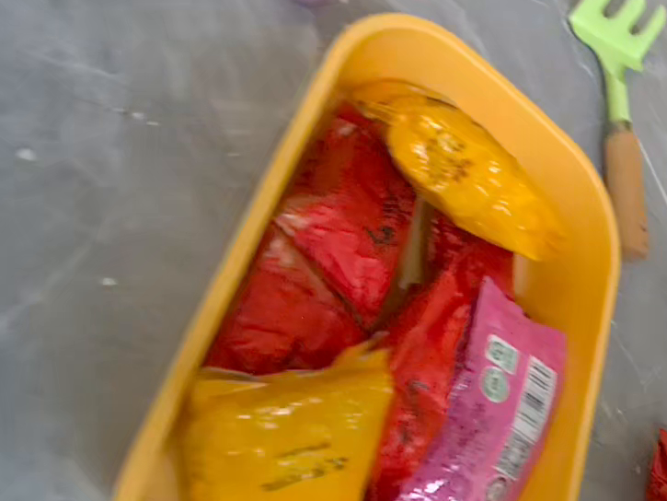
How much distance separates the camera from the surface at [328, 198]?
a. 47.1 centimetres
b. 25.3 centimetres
b. 25.3 centimetres
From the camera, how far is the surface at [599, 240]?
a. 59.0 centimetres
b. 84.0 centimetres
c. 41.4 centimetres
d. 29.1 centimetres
d. 29.1 centimetres
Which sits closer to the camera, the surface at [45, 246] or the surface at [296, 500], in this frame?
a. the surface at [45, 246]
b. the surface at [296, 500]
b. the surface at [296, 500]
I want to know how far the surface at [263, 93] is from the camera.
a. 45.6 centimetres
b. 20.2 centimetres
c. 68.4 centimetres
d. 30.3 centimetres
d. 30.3 centimetres
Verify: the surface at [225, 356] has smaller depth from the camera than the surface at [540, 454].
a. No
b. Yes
b. Yes
